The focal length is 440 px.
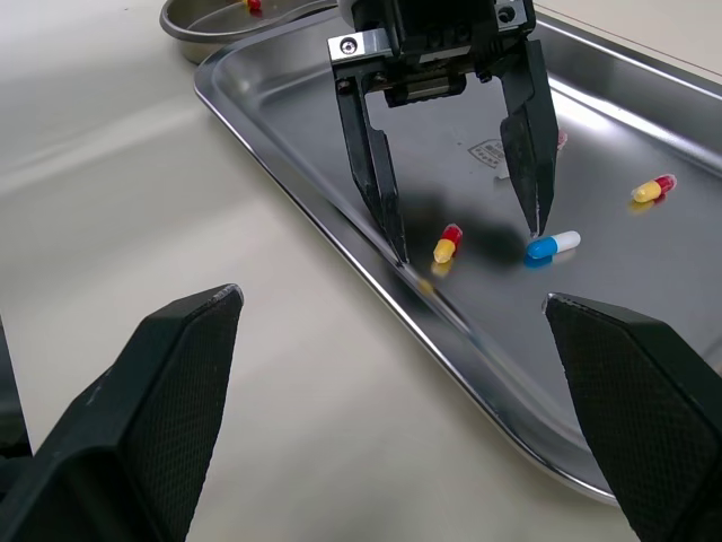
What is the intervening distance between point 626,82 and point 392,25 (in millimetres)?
162

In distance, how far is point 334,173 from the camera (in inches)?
8.69

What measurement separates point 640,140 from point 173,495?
26.8 cm

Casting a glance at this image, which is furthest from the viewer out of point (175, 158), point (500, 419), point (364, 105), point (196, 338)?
point (175, 158)

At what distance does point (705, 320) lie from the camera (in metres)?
0.163

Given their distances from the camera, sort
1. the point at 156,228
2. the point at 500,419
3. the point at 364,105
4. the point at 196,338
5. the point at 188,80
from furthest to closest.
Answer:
the point at 188,80 → the point at 156,228 → the point at 364,105 → the point at 500,419 → the point at 196,338

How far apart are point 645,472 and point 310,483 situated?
92 millimetres

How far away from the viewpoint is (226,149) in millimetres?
233

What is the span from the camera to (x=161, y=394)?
0.061 metres

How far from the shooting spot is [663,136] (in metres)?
0.229

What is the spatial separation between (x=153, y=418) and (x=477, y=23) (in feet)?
0.519

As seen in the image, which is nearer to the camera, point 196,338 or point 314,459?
point 196,338

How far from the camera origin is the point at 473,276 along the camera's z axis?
17.9 cm

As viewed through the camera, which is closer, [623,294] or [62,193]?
[623,294]

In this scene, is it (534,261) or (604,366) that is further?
(534,261)

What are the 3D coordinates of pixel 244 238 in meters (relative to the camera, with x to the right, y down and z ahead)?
(-0.051, -0.016, 0.193)

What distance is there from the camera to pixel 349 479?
131mm

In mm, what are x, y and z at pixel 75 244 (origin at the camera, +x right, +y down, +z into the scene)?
(-129, -14, 196)

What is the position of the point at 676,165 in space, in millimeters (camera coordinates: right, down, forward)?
(162, -57, 221)

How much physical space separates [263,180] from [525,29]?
0.130 metres

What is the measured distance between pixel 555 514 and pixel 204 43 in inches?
12.08

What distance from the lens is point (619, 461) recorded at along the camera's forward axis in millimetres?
74

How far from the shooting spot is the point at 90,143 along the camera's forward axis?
0.243 m
